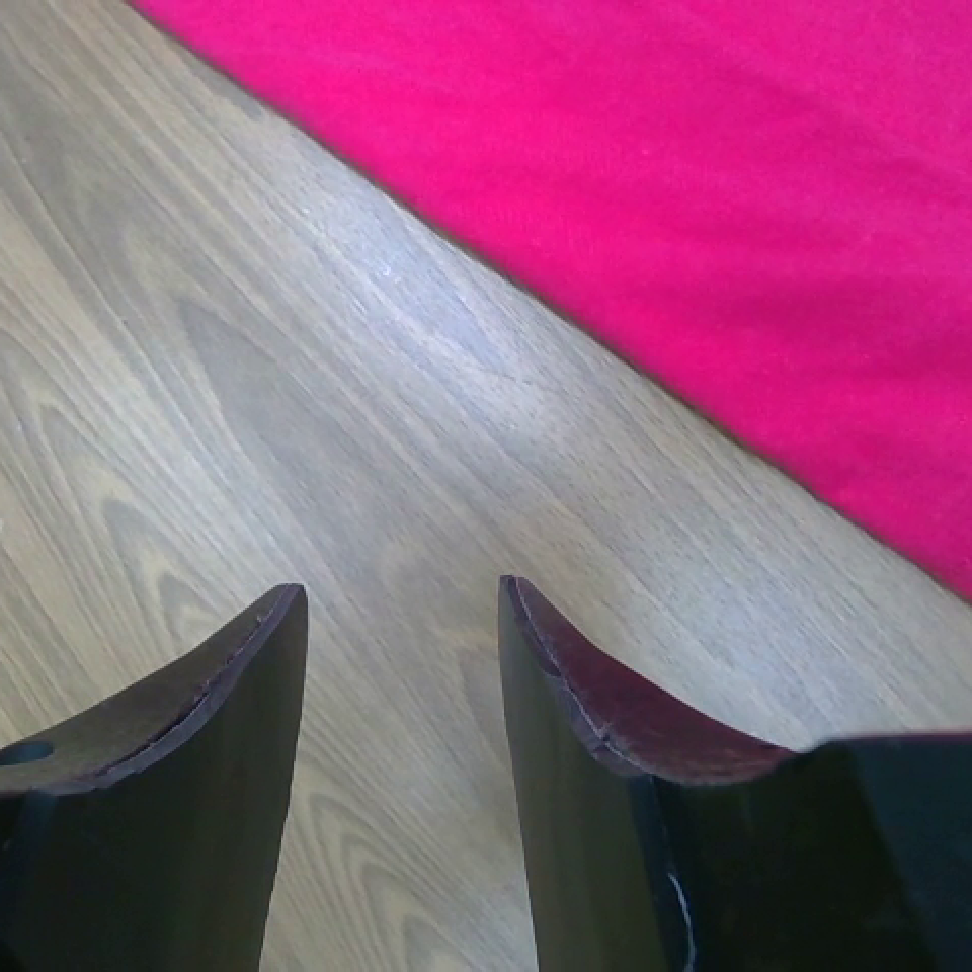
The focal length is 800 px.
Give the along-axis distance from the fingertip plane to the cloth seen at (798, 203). 135 millimetres
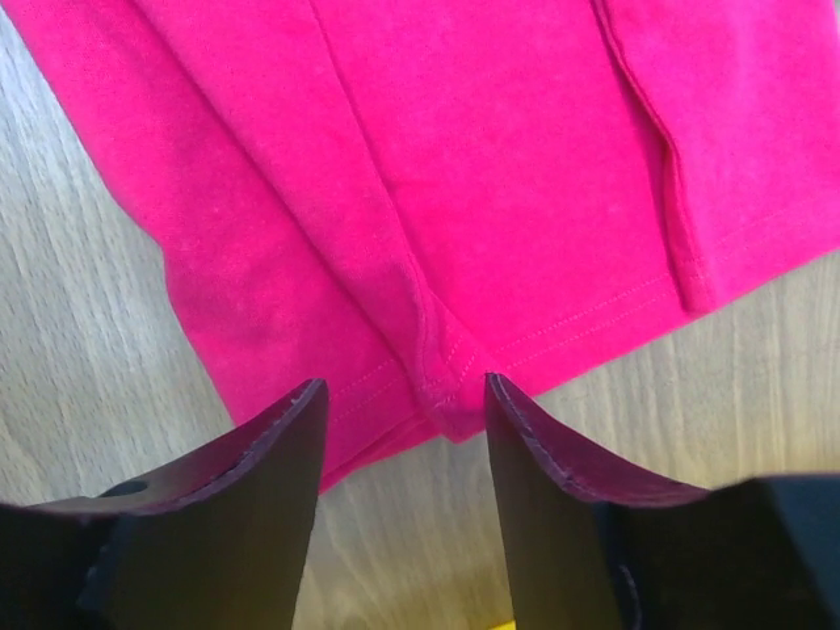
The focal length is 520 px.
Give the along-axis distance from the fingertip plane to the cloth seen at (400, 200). 59 millimetres
